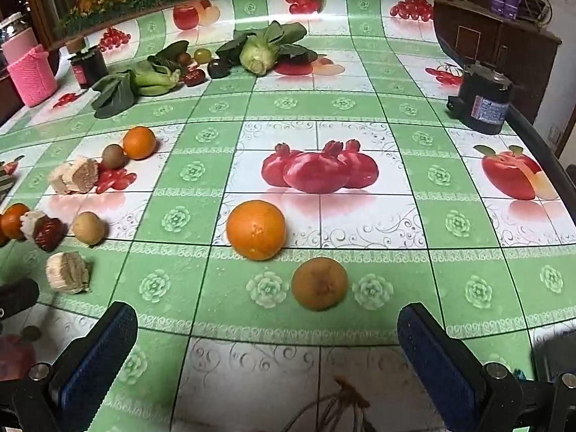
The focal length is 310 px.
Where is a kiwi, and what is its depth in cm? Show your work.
Position in the image: (318, 281)
Endpoints: (294, 296), (345, 270)
Size in the image = sqrt((345 - 294)**2 + (296 - 270)**2) = 57 px
Real size ~ 2.9 cm
Distance = focal length * real size / size in the image = 310 * 2.9 / 57 = 15.8 cm
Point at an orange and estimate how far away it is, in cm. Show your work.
Position in the image: (257, 228)
Endpoints: (256, 200), (256, 260)
Size in the image = 260 - 200 = 60 px
Real size ~ 3.3 cm
Distance = focal length * real size / size in the image = 310 * 3.3 / 60 = 17.1 cm
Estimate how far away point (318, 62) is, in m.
0.37
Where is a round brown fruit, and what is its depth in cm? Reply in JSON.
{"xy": [113, 157], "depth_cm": 24.4}
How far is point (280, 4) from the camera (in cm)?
44.1
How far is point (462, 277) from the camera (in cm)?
15.7
